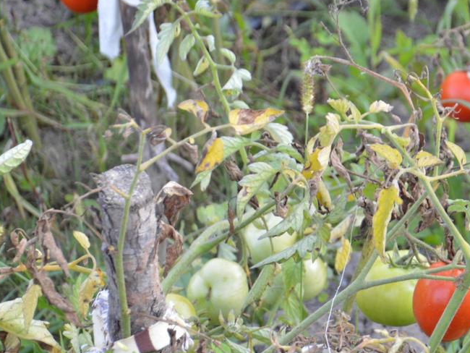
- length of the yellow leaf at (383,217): 4.3 cm
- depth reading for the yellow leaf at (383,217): 101.4 cm
